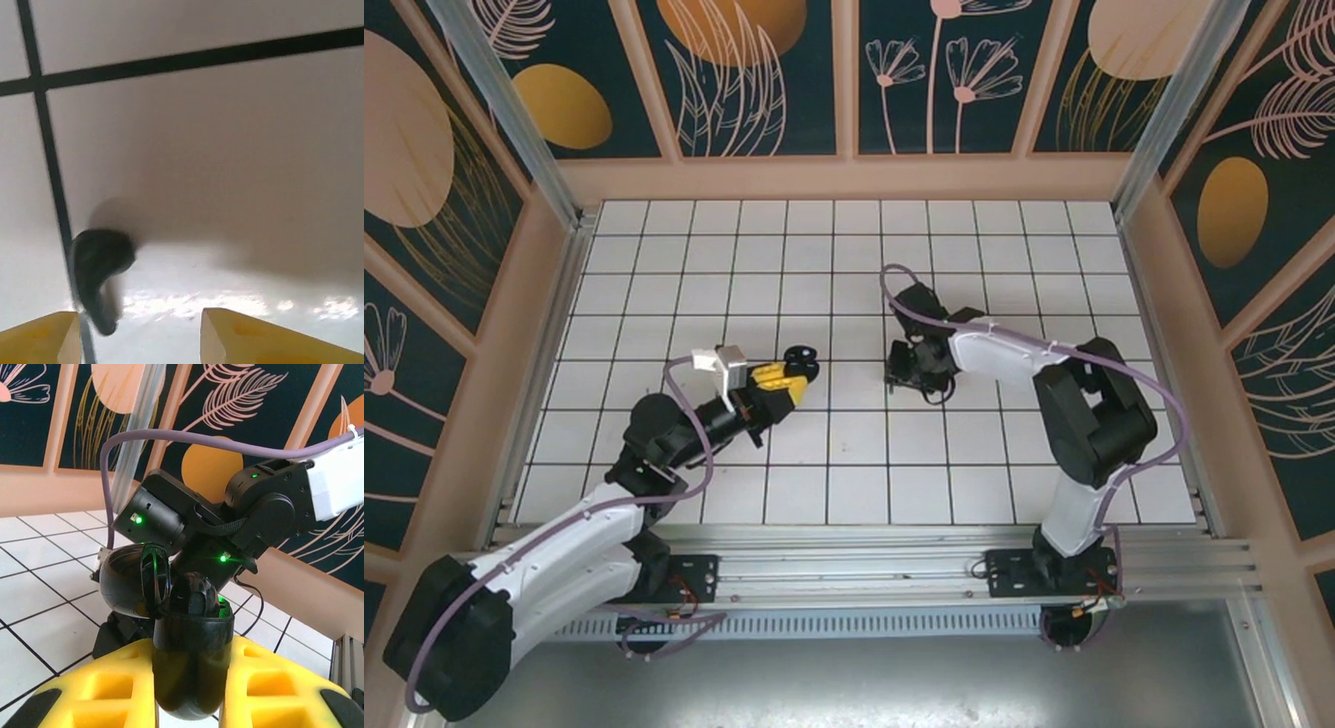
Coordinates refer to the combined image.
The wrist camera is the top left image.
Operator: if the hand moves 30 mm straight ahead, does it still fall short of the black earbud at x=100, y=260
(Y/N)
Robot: N
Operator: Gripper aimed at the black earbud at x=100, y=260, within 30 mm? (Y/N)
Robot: Y
